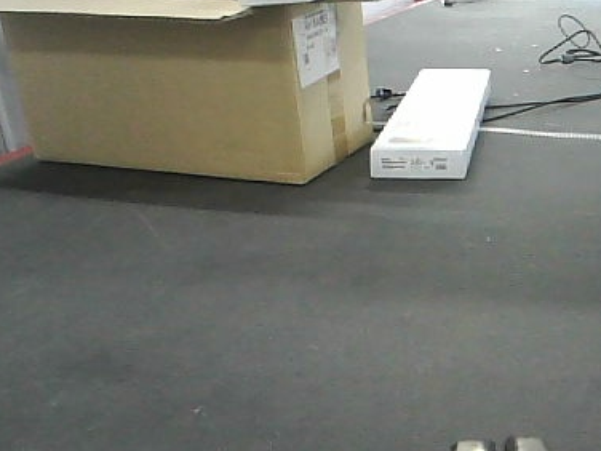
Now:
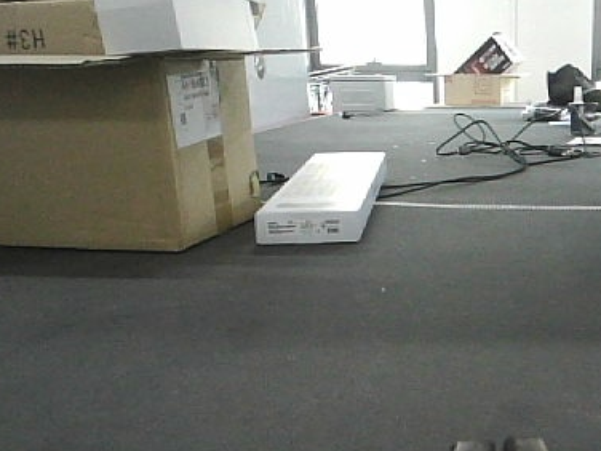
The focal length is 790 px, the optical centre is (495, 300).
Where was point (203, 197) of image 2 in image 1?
[323, 131]
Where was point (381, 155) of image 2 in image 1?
[485, 75]
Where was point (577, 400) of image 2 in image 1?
out of view
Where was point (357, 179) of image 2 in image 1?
[463, 110]
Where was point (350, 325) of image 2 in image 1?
[459, 279]
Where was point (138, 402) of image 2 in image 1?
[283, 354]
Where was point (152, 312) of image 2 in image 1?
[285, 255]
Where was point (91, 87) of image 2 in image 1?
[224, 29]
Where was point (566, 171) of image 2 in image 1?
out of view
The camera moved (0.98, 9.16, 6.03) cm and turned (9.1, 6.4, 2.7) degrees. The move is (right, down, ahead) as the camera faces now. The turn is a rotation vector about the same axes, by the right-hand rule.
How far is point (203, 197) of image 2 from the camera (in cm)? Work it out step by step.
Same point in image 1: (323, 131)
Lens distortion: small
Corrected for the turn = (323, 131) rotated by (-9.1, -6.4, -2.7) degrees = (227, 266)
Parallax in y = 266 − 197 = 69 px
Pixels from centre = 266 − 300 = -34 px
Depth = (focal length × move down − pixels from centre × move ahead) ÷ parallax = (790 × 9.16 − (-34) × 6.03) ÷ 69 = (7236.4 − (-205.02)) ÷ 69 = 7441.42 ÷ 69 = 107.8 cm
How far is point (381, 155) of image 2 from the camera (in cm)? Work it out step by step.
Same point in image 1: (485, 75)
Lens distortion: small
Corrected for the turn = (485, 75) rotated by (-9.1, -6.4, -2.7) degrees = (390, 207)
Parallax in y = 207 − 155 = 52 px
Pixels from centre = 207 − 300 = -93 px
Depth = (focal length × move down − pixels from centre × move ahead) ÷ parallax = (790 × 9.16 − (-93) × 6.03) ÷ 52 = (7236.4 − (-560.79)) ÷ 52 = 7797.19 ÷ 52 = 149.9 cm
